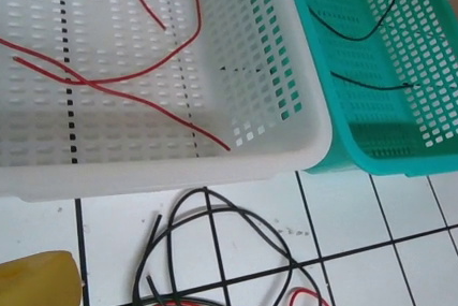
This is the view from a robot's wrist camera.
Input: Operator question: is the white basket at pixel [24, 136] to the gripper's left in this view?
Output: Yes
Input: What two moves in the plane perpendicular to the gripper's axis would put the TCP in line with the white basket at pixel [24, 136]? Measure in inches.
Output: Left by 7 in / down by 3 in.
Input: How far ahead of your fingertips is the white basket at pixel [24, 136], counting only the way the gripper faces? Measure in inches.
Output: Roughly 7 in.
